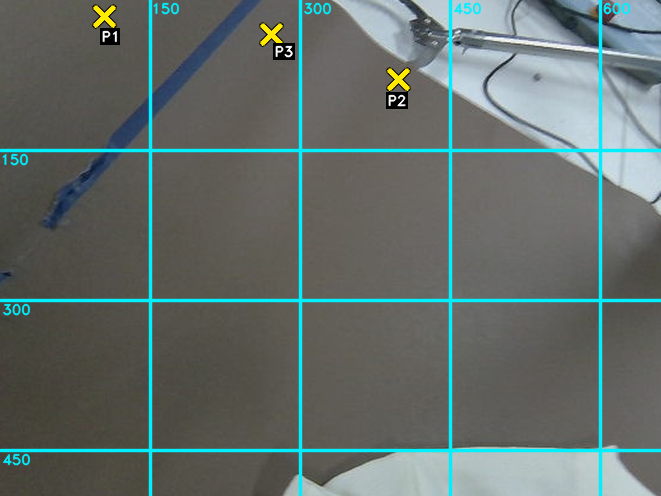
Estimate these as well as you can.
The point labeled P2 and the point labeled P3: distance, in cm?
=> 9.7
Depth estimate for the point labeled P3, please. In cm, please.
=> 39.5
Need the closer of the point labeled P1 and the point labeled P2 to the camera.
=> point labeled P1
